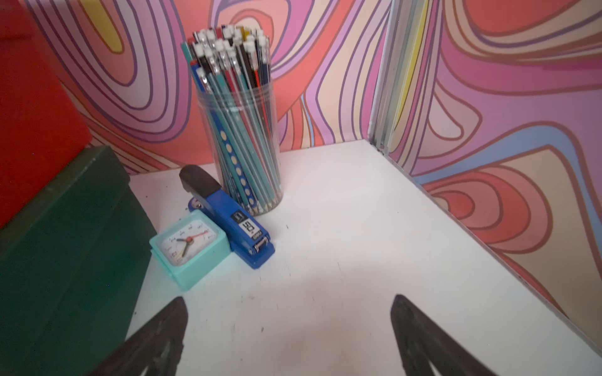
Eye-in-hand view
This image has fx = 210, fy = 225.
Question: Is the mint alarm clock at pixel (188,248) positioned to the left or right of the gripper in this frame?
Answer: Left, judging by the image.

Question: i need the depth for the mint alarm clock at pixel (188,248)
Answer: I'd estimate 21 centimetres.

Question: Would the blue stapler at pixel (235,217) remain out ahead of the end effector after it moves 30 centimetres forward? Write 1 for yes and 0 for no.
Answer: 0

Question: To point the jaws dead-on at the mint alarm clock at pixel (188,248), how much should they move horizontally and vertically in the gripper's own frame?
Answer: It's 11 centimetres left and 6 centimetres down in the gripper's frame.

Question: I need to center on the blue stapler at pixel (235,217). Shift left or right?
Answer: Left, as far as I can tell.

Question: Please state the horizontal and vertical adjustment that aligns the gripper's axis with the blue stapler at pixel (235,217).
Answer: In the gripper's own frame, pointing the fingers straight at the blue stapler at pixel (235,217) calls for a shift of 6 centimetres left and 4 centimetres down.

